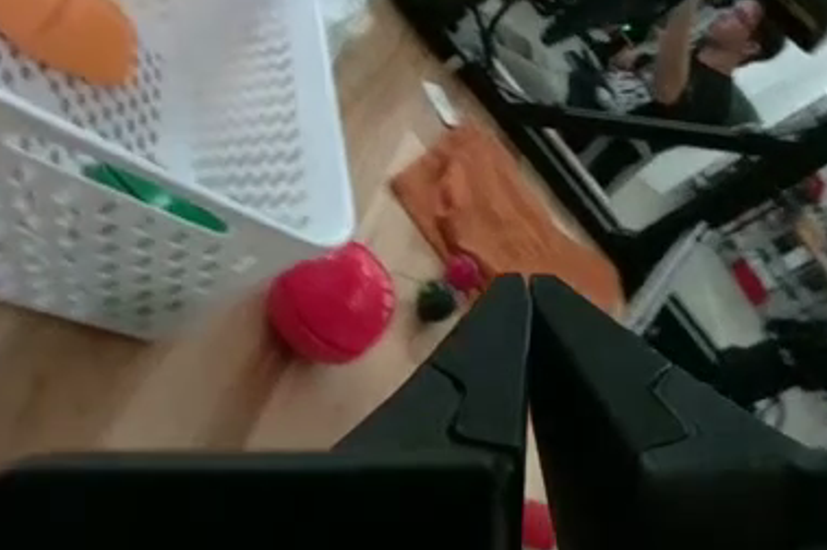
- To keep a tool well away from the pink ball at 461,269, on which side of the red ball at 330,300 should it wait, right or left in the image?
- Left.
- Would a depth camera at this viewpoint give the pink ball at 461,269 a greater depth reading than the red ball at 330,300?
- Yes.
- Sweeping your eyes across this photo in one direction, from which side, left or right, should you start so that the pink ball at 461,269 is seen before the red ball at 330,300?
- Right.
